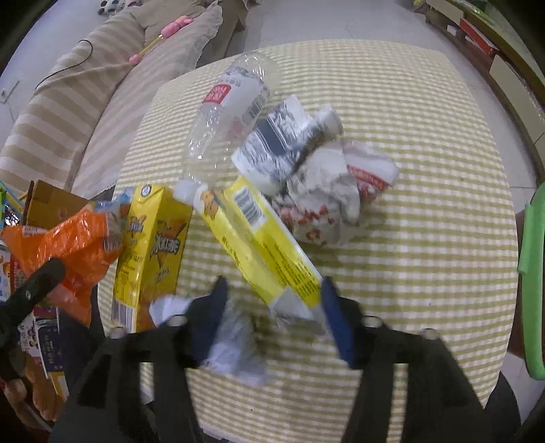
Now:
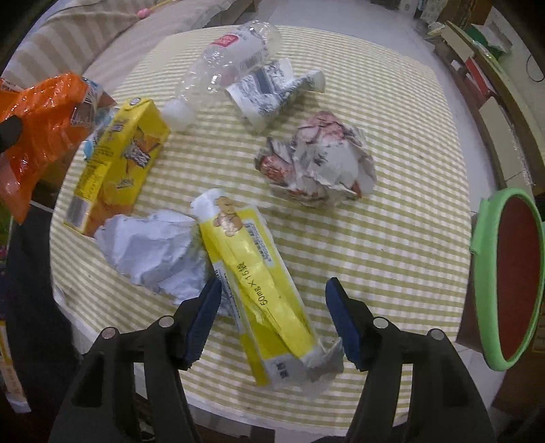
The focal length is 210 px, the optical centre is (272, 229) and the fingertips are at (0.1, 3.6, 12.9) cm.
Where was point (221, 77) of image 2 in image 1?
[227, 134]
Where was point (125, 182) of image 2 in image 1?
[162, 274]
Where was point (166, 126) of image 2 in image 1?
[186, 204]
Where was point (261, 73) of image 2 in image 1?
[267, 125]
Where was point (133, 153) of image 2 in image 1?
[162, 245]
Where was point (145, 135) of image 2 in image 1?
[168, 222]
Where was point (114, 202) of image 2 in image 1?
[156, 296]
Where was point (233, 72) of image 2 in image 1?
[237, 127]
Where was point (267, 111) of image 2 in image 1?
[278, 178]
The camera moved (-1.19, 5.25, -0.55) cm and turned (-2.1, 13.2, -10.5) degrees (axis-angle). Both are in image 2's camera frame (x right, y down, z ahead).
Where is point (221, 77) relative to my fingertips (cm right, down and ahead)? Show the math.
Match in image 1: (227, 134)
Lens distortion: too large to triangulate
Depth ≈ 17.2 cm
Right of the camera ≈ -5.3 cm
Down from the camera ≈ -15.8 cm
Offset = (right, down, depth) - fingertips = (-5.3, -15.8, 17.2) - (0.1, 3.6, 12.9) = (-5.4, -19.4, 4.3) cm
If I closed now, would that point be between the fingertips? no
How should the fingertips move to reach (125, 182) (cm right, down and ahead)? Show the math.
Match in image 1: (162, 274)
Lens distortion: too large to triangulate
Depth ≈ 14.5 cm
Right of the camera ≈ -12.7 cm
Down from the camera ≈ -4.1 cm
Offset = (right, down, depth) - fingertips = (-12.7, -4.1, 14.5) - (0.1, 3.6, 12.9) = (-12.8, -7.7, 1.6) cm
If I closed now, would that point be between the fingertips? no
